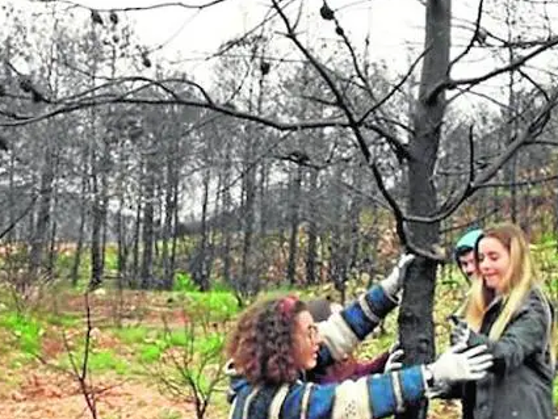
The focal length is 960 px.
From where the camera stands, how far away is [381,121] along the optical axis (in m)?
3.73

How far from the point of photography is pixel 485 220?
5028 millimetres

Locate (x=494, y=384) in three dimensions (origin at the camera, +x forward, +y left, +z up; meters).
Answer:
(3.69, -0.85, -0.69)

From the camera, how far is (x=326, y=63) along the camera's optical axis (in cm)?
403

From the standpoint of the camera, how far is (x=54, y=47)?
3066 cm

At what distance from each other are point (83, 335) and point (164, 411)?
663cm

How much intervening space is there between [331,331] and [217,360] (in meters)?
12.7

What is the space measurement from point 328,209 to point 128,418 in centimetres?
1454

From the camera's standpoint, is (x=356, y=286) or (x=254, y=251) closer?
(x=356, y=286)

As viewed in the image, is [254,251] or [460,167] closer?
[460,167]

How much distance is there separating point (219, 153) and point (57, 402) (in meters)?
10.5

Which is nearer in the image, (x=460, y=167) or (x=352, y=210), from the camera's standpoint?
(x=460, y=167)

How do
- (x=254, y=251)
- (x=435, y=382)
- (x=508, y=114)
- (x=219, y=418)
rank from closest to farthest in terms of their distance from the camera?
(x=435, y=382), (x=508, y=114), (x=219, y=418), (x=254, y=251)

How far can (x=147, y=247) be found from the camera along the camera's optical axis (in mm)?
32874

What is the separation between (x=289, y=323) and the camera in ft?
11.5

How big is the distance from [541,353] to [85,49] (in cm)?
2694

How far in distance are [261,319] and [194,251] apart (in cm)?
3646

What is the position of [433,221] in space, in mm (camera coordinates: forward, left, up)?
(3616, -589, -47)

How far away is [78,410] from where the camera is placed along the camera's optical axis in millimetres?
15153

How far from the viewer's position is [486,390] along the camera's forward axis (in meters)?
3.70

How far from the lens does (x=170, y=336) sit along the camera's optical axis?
19.7 m

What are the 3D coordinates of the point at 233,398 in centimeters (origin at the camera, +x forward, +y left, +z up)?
(356, 17, -70)

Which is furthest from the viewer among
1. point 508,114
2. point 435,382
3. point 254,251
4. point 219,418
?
point 254,251
